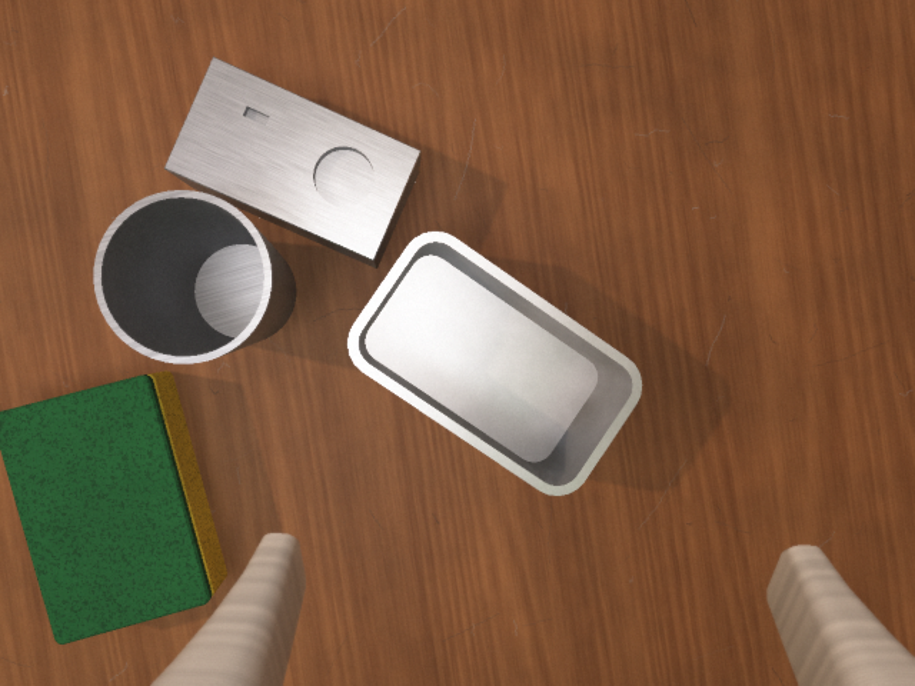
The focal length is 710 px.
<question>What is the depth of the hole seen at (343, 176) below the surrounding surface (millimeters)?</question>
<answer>6 mm</answer>
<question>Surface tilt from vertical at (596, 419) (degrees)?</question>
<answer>0°</answer>
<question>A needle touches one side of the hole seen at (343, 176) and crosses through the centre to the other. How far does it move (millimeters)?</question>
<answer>28 mm</answer>
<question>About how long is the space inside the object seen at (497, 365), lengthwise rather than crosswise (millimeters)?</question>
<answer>115 mm</answer>
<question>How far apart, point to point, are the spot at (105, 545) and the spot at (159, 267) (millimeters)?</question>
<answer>131 mm</answer>
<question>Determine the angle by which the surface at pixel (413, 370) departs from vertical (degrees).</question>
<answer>90°</answer>
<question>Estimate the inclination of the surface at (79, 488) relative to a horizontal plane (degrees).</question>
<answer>0°</answer>
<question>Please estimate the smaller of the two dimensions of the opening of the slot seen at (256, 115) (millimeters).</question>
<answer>5 mm</answer>
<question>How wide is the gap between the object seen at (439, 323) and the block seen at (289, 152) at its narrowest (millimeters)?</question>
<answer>10 mm</answer>
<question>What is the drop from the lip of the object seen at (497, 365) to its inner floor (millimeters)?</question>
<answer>57 mm</answer>
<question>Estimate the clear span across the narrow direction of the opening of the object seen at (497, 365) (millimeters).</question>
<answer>62 mm</answer>
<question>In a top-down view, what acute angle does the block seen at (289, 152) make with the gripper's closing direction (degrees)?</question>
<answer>23°</answer>
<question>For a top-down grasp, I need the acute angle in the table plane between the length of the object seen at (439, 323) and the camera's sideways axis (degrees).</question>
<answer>34°</answer>
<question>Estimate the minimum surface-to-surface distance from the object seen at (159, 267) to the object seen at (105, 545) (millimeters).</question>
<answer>26 mm</answer>
